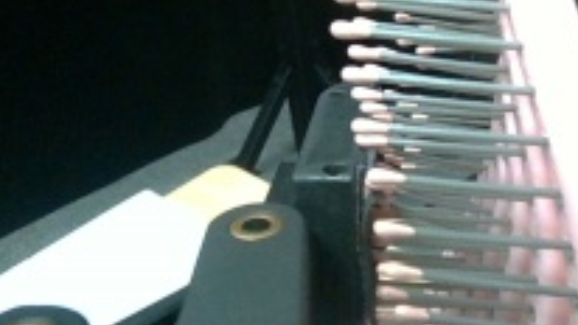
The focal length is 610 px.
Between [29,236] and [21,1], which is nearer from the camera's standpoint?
[21,1]

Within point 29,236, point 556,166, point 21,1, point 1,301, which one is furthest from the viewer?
point 29,236

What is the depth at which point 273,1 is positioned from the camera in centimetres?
156.8

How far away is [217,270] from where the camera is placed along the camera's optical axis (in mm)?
68

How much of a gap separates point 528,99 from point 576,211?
0.017 meters

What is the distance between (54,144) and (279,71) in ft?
1.850

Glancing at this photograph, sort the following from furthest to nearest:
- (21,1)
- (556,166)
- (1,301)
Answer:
1. (21,1)
2. (1,301)
3. (556,166)

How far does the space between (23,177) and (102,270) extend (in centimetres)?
95.0

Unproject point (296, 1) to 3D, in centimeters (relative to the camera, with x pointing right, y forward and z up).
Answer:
(2.0, 150.9, 40.2)

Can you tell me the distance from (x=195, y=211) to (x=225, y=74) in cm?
102.3

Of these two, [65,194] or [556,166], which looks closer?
[556,166]

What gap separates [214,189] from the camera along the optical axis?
2.303 ft

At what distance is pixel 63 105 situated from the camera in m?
1.422

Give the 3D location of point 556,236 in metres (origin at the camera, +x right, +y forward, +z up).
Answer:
(0.032, 0.069, -0.009)

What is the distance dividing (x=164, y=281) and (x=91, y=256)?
8.4cm

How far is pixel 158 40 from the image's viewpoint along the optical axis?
148.6 cm

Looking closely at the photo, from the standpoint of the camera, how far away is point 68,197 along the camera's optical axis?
60.79 inches

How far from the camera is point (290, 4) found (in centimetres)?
151.1

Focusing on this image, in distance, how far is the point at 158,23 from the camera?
1.465 metres

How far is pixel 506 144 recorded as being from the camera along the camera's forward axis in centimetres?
7.5

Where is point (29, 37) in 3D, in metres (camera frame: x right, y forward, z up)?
(-0.512, 1.306, 0.255)

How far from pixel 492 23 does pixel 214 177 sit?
2.119 feet
